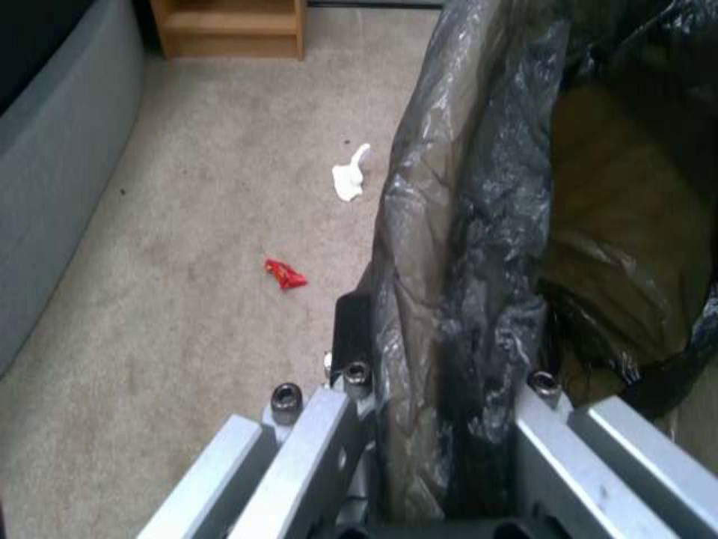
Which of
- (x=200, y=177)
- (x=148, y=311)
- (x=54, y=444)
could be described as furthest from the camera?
(x=200, y=177)

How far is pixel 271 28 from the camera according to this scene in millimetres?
1073

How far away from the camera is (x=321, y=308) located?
2.167ft

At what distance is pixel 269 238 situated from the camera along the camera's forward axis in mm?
743

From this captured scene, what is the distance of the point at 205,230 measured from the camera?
0.751 meters

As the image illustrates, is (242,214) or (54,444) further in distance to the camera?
(242,214)

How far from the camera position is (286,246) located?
733 mm

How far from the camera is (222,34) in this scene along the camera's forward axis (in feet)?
3.530

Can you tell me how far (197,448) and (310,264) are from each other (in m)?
0.305

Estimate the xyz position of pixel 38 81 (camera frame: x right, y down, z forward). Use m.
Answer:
(-0.533, -0.242, 0.608)

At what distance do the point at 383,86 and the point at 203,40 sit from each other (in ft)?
1.786

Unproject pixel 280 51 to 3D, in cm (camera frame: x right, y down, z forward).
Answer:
(-23.3, -50.8, 111.0)

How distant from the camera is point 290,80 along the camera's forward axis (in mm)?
1042

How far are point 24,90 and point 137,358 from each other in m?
0.373

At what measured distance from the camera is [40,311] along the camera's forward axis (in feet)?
2.015

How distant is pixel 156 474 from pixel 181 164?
21.22 inches

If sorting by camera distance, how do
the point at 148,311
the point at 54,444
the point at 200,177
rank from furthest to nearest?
the point at 200,177 > the point at 148,311 > the point at 54,444

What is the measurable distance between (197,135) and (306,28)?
52.2cm

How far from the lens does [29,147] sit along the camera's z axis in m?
0.570

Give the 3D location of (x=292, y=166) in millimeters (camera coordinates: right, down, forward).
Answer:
(-151, -188, 853)

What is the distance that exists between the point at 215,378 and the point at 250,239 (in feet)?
0.764

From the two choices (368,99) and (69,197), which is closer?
(69,197)
